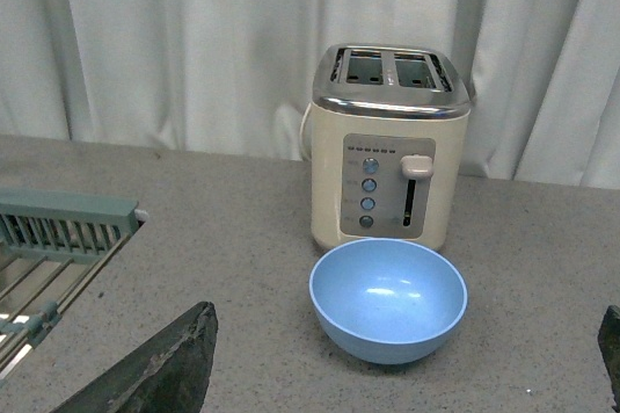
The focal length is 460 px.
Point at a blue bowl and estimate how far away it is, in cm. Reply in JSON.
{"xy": [388, 296], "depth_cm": 46.0}
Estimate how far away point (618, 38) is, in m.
0.581
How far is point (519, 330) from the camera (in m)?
0.446
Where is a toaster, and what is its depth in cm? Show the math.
Pixel: (391, 104)
Endpoints: (311, 145), (461, 147)
Size in pixels = sqrt((461 - 311)**2 + (147 - 145)**2) = 150 px
Physical size ~ 14.4 cm
Distance = focal length * physical size / size in pixels = 460 * 14.4 / 150 = 44.2 cm
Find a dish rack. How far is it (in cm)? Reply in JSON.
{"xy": [53, 239], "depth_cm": 60.9}
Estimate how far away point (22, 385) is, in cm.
36.3
